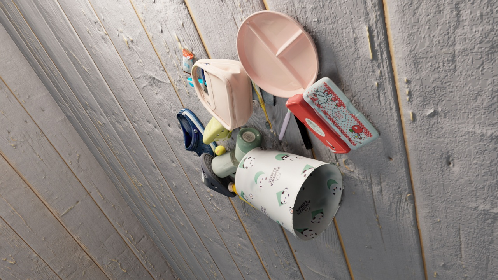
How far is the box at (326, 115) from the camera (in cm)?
87.1
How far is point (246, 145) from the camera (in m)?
1.134
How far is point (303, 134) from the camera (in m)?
0.986
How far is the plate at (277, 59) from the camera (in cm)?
87.4
